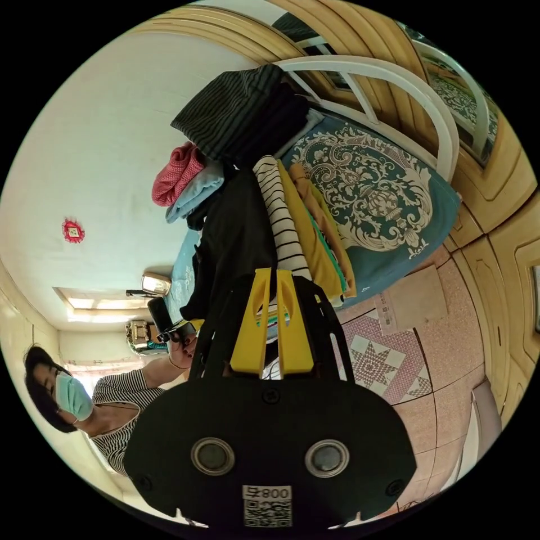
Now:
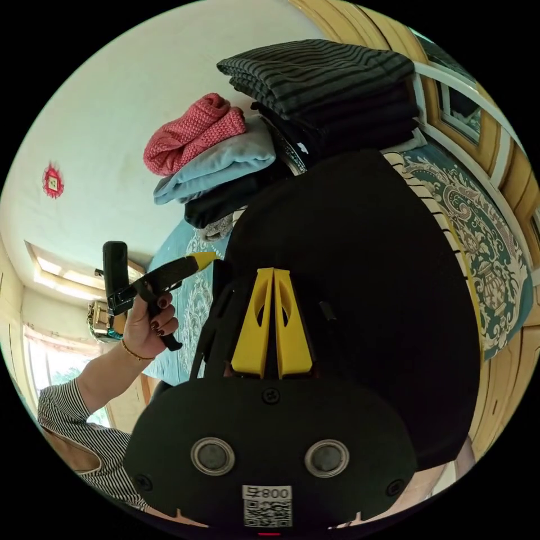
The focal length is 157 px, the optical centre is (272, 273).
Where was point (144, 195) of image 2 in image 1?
[156, 219]
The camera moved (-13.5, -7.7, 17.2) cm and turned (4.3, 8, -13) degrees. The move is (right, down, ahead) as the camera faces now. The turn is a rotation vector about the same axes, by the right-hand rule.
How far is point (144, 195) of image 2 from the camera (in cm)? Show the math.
In image 1: (156, 219)
Lens distortion: too large to triangulate
Depth by eye ≈ 56.6 cm
